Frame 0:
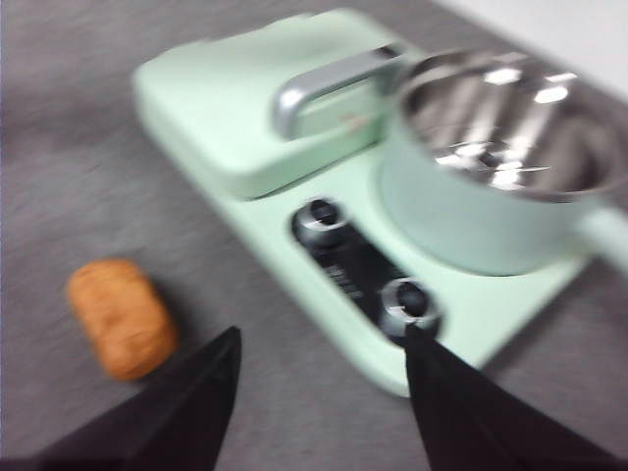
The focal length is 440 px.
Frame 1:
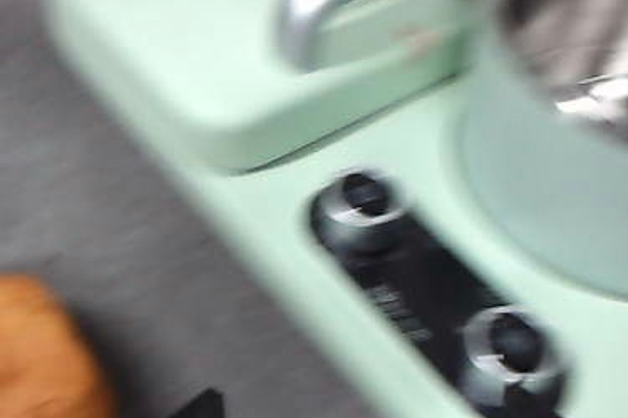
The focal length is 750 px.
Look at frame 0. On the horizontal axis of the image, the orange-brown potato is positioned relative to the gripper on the left.
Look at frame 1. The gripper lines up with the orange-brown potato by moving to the left.
